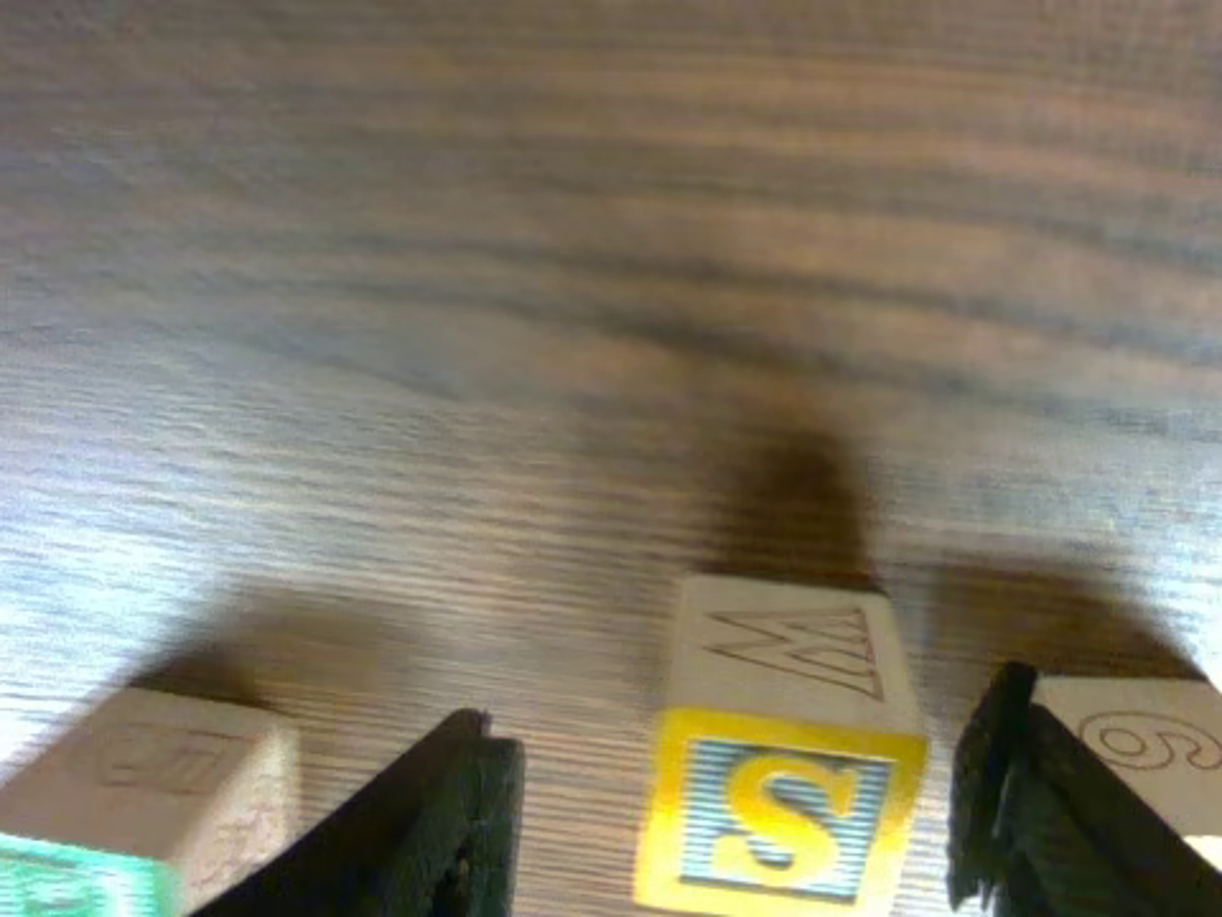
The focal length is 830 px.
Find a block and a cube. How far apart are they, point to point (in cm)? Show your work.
Block: pixel (790, 729), depth ≈ 9.0 cm
Cube: pixel (1164, 729), depth ≈ 10.9 cm
Gap across the image ≈ 5.2 cm
Depth gap = 10.9 - 9.0 = 1.9 cm
Distance = √(gap across the image² + depth gap²) = √(5.2² + 1.9²) = 5.5 cm
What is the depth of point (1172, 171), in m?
0.096
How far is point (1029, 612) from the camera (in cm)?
11.7
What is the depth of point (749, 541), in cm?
11.6
